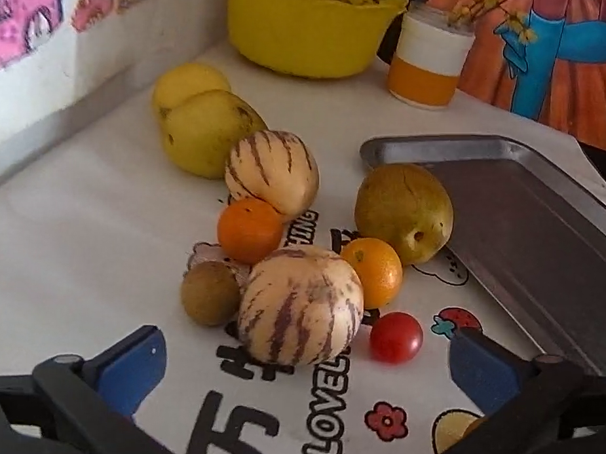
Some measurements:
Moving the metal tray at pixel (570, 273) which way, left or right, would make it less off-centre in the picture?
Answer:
left
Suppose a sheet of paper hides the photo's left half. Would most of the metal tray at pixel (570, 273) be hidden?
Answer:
no
